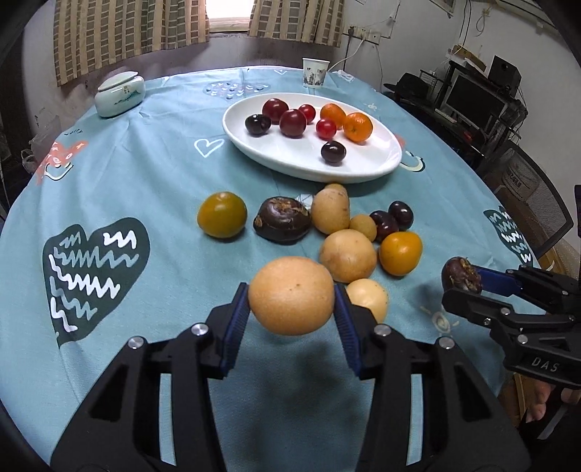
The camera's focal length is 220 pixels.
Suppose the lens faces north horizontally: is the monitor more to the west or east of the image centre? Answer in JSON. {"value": "east"}
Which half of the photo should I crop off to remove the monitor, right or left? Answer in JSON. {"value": "right"}
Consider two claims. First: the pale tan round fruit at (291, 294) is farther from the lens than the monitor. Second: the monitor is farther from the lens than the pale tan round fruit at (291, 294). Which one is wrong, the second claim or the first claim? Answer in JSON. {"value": "the first claim"}
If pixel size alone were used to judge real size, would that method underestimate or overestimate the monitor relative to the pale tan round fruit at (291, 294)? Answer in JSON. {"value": "underestimate"}
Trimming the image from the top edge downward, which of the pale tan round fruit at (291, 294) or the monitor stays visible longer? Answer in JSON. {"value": "the pale tan round fruit"}
